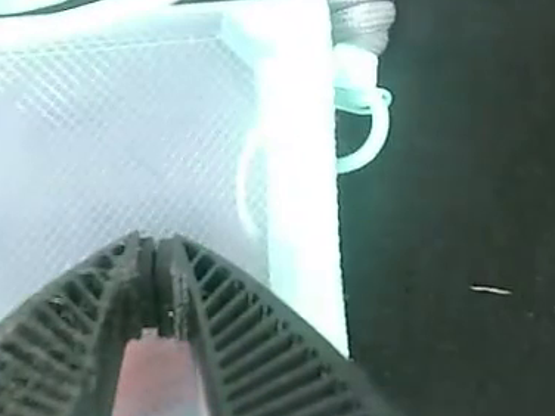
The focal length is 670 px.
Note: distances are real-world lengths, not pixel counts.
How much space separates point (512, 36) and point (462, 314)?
6.5 centimetres

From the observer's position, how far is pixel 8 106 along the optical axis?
0.134m

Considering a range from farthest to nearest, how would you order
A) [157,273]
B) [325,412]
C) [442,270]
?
[442,270], [157,273], [325,412]

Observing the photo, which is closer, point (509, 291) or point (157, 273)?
point (157, 273)

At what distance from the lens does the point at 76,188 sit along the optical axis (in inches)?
5.44

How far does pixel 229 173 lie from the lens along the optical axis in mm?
140

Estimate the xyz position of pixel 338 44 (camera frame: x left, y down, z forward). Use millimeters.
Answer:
(-13, -36, 147)

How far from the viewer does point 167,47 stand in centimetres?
13.5

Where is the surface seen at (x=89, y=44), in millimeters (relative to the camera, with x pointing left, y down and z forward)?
(39, -34, 133)

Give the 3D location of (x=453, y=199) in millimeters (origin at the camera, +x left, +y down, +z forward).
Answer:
(-40, -2, 158)

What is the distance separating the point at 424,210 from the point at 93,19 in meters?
0.084

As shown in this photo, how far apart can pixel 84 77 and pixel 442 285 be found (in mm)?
91

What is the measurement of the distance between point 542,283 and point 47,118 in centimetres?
11.6

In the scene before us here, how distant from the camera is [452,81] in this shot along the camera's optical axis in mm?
158

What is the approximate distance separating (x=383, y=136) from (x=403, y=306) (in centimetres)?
3.8

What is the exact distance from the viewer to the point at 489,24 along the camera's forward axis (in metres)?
0.160

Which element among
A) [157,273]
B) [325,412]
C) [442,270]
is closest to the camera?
[325,412]

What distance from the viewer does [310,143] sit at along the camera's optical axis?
136 millimetres

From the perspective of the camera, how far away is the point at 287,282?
135mm

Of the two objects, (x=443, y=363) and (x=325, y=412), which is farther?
(x=443, y=363)

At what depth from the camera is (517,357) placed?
0.524 ft

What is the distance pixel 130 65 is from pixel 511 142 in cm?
8.8

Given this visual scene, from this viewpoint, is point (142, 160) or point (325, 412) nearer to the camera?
point (325, 412)
